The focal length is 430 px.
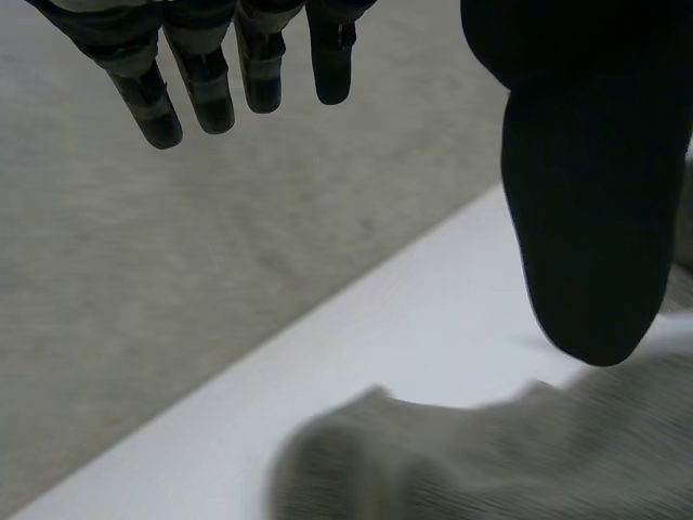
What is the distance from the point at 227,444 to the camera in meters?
0.489

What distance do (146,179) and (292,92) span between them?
0.263 metres

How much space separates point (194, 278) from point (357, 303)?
0.247m

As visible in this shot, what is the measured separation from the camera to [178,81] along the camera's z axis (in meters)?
0.596

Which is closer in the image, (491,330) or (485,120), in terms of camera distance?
(491,330)

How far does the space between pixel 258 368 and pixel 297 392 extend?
0.109m

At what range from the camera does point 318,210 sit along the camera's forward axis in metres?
0.707

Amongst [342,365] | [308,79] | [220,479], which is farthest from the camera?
[308,79]

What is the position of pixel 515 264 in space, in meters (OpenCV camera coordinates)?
(0.231, 0.002, 0.582)

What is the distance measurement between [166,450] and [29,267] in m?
0.286

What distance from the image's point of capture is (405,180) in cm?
78.4

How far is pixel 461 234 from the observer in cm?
73.8

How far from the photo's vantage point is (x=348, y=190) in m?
0.730

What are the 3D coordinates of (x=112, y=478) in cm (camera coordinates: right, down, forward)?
(-28.9, 26.4, 51.7)

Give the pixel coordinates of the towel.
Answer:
(508,454)

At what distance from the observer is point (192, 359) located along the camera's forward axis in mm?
624

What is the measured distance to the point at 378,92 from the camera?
2.454ft

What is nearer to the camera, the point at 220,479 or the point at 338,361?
the point at 220,479
